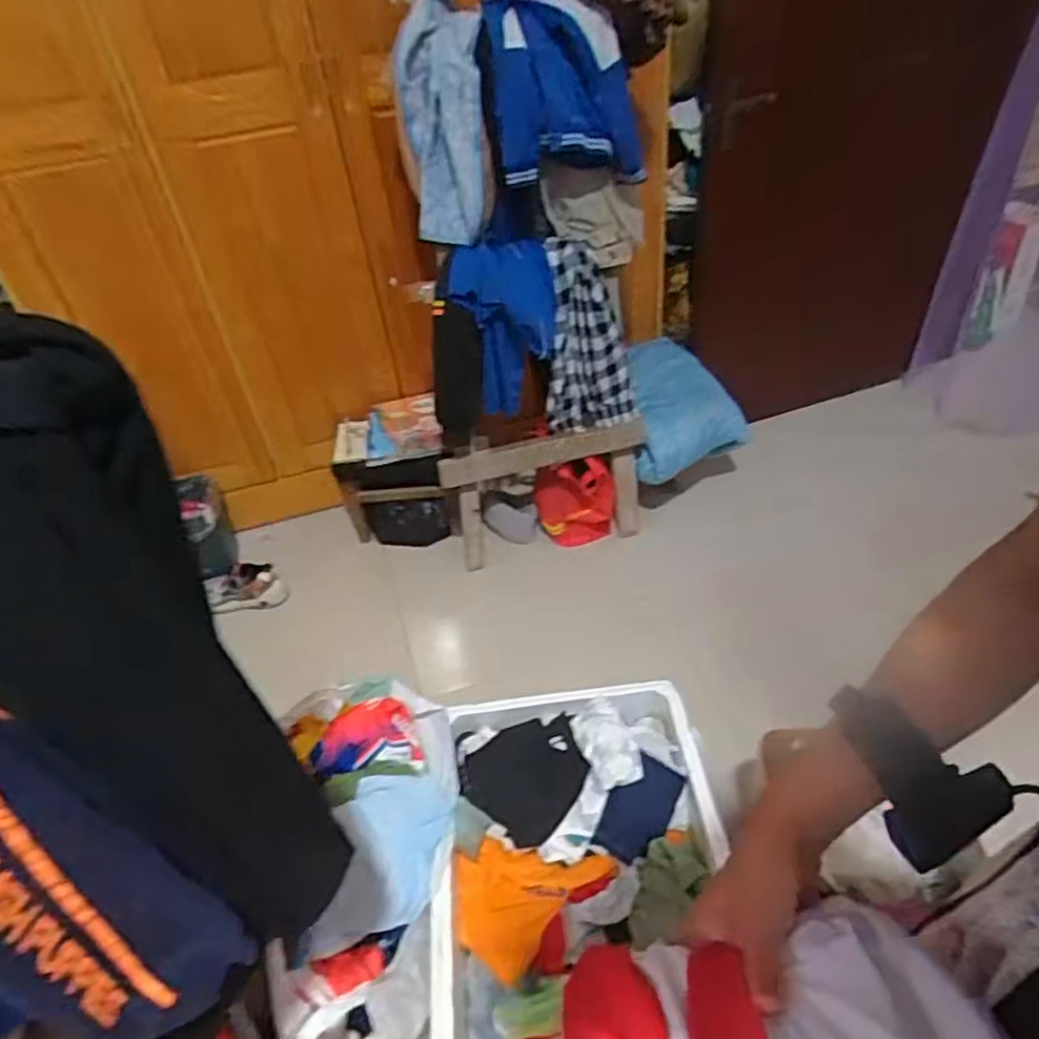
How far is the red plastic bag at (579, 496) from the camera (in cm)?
181.1
